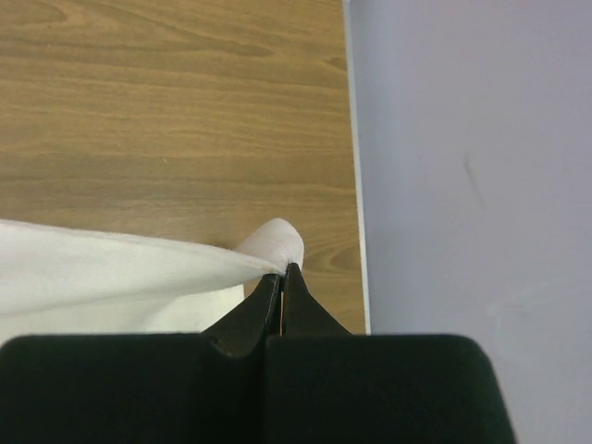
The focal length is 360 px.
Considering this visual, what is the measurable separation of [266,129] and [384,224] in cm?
13.2

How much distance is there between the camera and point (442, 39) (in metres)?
0.280

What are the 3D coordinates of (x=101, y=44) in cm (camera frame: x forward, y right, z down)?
(22.6, -12.4, -11.3)

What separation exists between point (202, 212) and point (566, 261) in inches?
8.80

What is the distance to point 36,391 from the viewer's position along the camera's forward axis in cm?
3.1

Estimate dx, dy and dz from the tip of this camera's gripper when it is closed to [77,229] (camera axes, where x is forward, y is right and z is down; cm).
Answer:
(4.6, -11.4, -1.6)

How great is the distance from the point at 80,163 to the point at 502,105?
269 mm

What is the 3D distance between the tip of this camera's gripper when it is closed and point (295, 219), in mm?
129

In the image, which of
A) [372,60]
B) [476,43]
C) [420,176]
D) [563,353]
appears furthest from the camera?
[372,60]

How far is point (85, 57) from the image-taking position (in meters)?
0.221

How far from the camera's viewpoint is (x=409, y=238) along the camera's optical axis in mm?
311

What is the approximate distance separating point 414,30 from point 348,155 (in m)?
0.120

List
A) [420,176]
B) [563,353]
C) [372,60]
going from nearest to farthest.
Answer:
[563,353], [420,176], [372,60]

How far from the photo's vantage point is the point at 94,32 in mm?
225

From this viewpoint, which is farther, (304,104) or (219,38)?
(304,104)

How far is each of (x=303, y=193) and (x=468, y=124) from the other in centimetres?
13.0

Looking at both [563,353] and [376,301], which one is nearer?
[563,353]

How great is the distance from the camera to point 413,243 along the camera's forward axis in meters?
0.307

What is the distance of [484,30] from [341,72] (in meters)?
0.111

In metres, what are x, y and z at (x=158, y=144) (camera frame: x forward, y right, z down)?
(0.235, -0.091, -0.052)

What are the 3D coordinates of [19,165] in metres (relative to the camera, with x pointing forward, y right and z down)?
(0.200, -0.155, -0.033)

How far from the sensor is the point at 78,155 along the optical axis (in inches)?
8.40

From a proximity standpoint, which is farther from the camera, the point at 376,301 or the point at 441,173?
the point at 376,301

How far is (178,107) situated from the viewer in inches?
9.61

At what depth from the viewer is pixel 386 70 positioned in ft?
1.081

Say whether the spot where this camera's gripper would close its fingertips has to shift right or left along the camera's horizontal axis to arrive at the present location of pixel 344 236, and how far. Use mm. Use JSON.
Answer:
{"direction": "right", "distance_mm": 43}

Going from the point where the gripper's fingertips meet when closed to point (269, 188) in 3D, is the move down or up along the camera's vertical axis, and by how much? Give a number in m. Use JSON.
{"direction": "up", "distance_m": 0.046}
